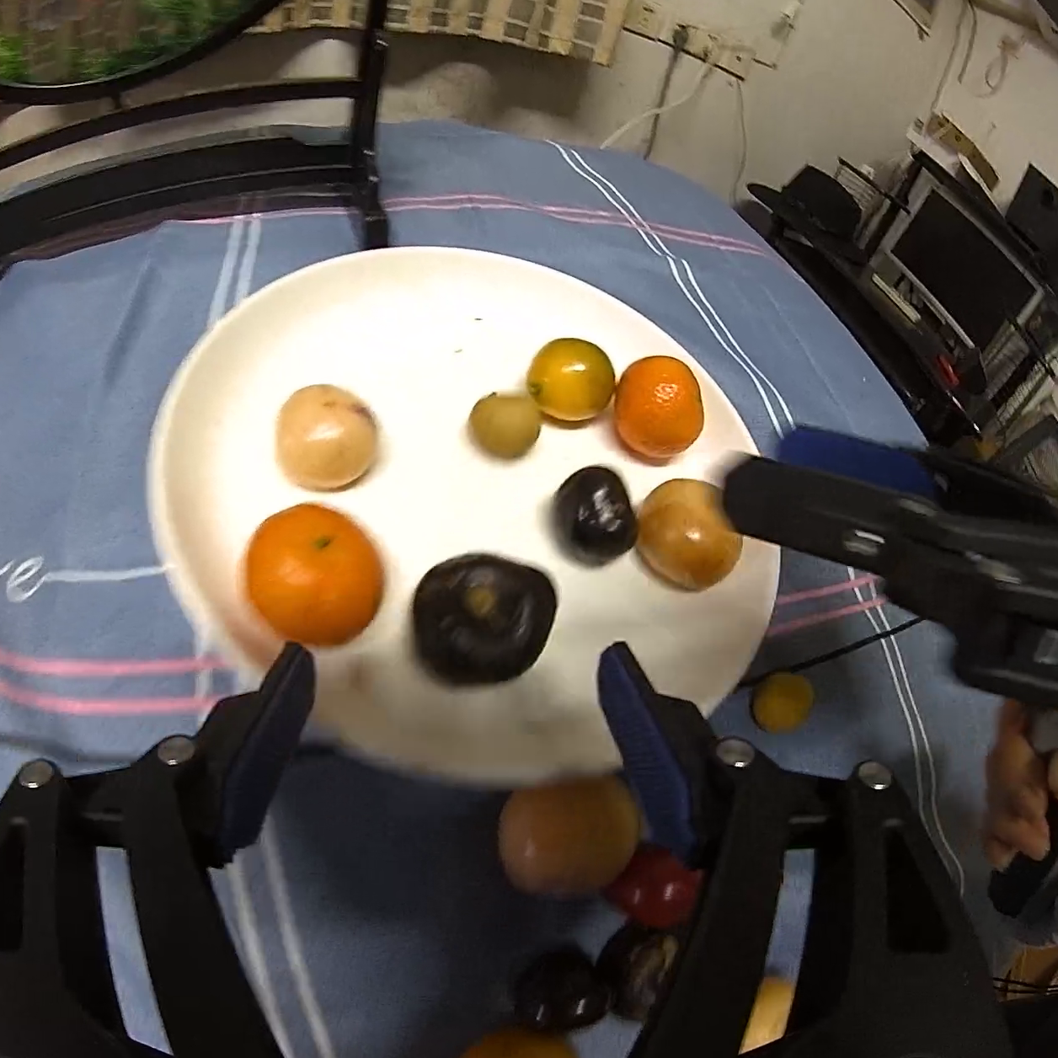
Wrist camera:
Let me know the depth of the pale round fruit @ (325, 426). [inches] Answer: roughly 7.0 in
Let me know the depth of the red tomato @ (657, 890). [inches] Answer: roughly 4.7 in
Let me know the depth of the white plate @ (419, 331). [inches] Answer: roughly 9.9 in
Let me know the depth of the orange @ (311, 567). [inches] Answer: roughly 5.5 in
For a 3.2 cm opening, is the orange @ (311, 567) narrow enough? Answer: no
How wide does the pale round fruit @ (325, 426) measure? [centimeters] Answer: roughly 3.7 cm
